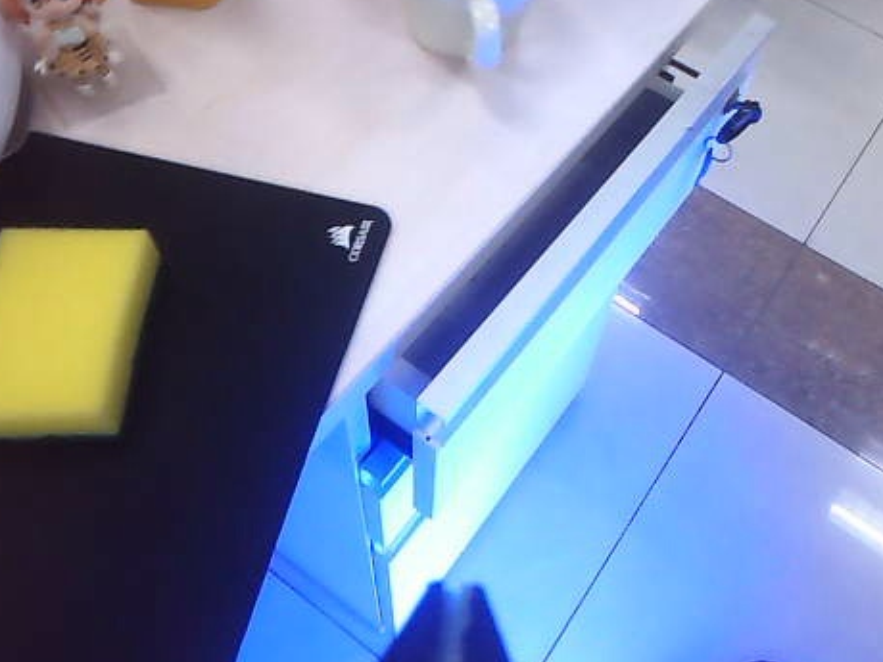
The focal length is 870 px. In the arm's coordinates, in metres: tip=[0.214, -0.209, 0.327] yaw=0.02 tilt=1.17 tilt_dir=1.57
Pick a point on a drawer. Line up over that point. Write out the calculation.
Drawer: at (565, 286)
Spot straight below the gripper: below the picture
Error right in the picture ~ 0.035 m
Error up in the picture ~ 0.267 m
Picture right, in the arm's axes = (cos(yaw), sin(yaw)) = (cos(0.02), sin(0.02)) = (1.000, 0.020)
Picture up, in the arm's axes = (-sin(yaw), cos(yaw)) = (-0.020, 1.000)
Move = error right * picture right + error up * picture up = 0.035 * (1.000, 0.020) + 0.267 * (-0.020, 1.000) = (0.030, 0.268) m
Goal = tip + move = (0.214, -0.209) + (0.030, 0.268) = (0.244, 0.059) m
Length of the move = sqrt(0.030**2 + 0.268**2) = 0.270 m
Lined up before moving (within 0.02 m)? 0.270 >= 0.02, so no
